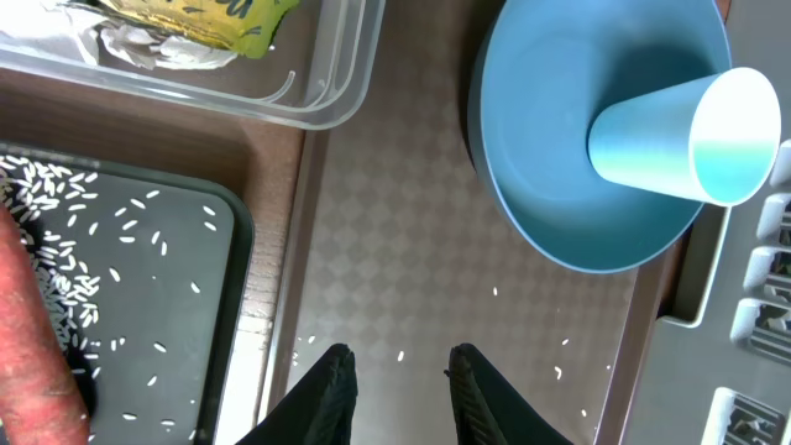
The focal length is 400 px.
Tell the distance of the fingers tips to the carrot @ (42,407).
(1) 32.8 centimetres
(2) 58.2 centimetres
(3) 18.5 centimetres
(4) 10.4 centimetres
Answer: (3) 18.5 centimetres
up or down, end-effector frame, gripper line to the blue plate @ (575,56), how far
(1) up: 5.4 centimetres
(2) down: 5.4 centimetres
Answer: (1) up: 5.4 centimetres
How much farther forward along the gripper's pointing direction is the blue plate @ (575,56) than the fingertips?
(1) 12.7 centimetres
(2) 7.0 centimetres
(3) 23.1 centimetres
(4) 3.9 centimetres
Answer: (3) 23.1 centimetres
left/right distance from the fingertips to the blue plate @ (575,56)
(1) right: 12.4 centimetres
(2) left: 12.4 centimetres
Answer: (1) right: 12.4 centimetres
